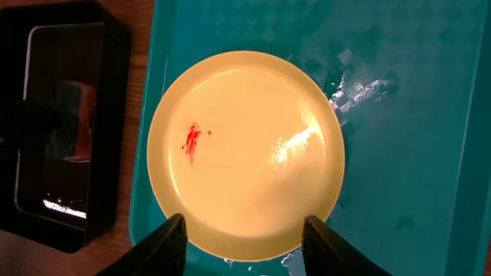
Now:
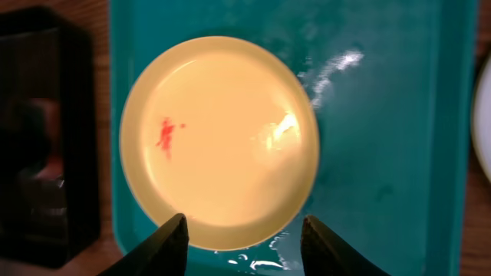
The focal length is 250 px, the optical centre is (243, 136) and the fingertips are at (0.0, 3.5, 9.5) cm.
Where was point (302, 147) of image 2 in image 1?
[326, 165]
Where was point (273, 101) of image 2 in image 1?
[301, 116]
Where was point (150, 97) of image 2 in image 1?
[181, 101]
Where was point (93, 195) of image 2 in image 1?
[114, 187]
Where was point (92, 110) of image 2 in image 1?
[123, 106]
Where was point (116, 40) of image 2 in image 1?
[155, 43]
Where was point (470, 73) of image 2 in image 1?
out of view
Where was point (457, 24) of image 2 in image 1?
out of view
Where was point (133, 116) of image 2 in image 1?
[163, 117]
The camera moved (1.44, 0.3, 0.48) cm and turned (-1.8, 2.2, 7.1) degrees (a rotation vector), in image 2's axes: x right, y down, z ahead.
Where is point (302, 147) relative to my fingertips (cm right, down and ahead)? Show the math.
Same point in image 1: (326, 165)
Lens distortion: small
Without the rotation = (326, 165) rotated by (1.8, -2.2, -7.1) degrees = (318, 147)
Shift in x = 318 - 302 = 16 px
Pixels from centre = 318 - 243 = 75 px
Depth = (focal length * move right - pixels from centre * move ahead) / shift = (250 * 1.44 - 75 * 0.48) / 16 = (360 - 36) / 16 = 324 / 16 = 20.2 cm
Right of the camera = (x - centre x) * depth / focal length = (302 - 243) * 20.2 / 250 = 4.8 cm
Down from the camera = (y - centre y) * depth / focal length = (147 - 136) * 20.2 / 250 = 0.9 cm
Offset = (right, down, depth) - fingertips = (4.8, 0.9, 20.2) - (0.0, 3.5, 9.5) = (4.8, -2.6, 10.7) cm
Is that point where the fingertips would close? no
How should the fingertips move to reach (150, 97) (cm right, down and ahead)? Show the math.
Same point in image 1: (181, 101)
Lens distortion: small
Without the rotation = (181, 101) rotated by (1.8, -2.2, -7.1) degrees = (166, 101)
Shift in x = 166 - 150 = 16 px
Pixels from centre = 166 - 243 = -77 px
Depth = (focal length * move right - pixels from centre * move ahead) / shift = (250 * 1.44 - (-77) * 0.48) / 16 = (360 - (-36.96)) / 16 = 396.96 / 16 = 24.8 cm
Right of the camera = (x - centre x) * depth / focal length = (150 - 243) * 24.8 / 250 = -9.2 cm
Down from the camera = (y - centre y) * depth / focal length = (97 - 136) * 24.8 / 250 = -3.9 cm
Offset = (right, down, depth) - fingertips = (-9.2, -3.9, 24.8) - (0.0, 3.5, 9.5) = (-9.2, -7.4, 15.3) cm
Is that point where the fingertips would close? no
